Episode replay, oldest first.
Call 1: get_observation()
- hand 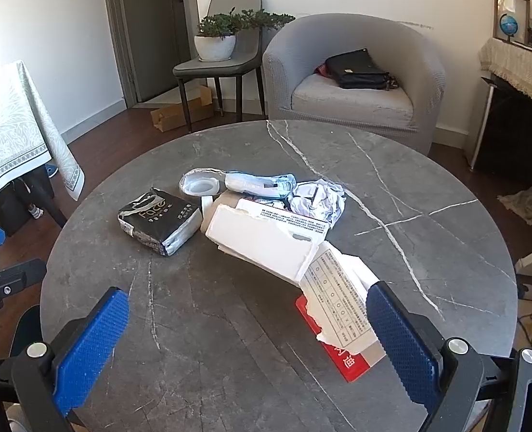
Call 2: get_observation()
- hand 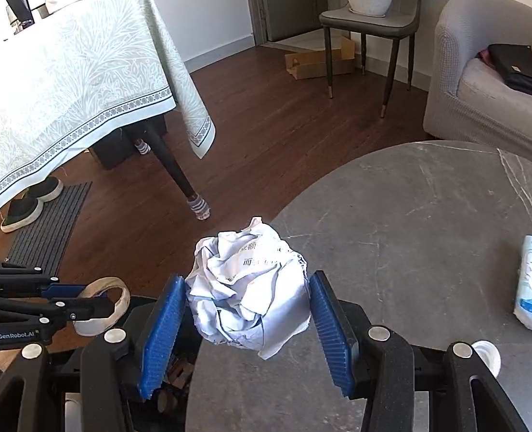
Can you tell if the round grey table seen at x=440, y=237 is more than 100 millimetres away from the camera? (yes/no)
Yes.

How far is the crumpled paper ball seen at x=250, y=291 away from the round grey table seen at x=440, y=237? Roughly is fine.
182 millimetres.

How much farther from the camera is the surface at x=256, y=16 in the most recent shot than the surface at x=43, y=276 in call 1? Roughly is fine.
1784 millimetres.

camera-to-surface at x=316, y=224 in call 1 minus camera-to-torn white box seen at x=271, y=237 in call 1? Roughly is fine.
30 millimetres.

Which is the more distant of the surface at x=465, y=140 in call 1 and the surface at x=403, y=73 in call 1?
The surface at x=465, y=140 in call 1.

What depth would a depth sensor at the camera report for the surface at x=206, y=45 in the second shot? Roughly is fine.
1868 millimetres.

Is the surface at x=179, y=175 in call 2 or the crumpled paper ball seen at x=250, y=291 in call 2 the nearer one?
The crumpled paper ball seen at x=250, y=291 in call 2.

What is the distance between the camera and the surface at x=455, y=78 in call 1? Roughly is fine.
1257 millimetres.

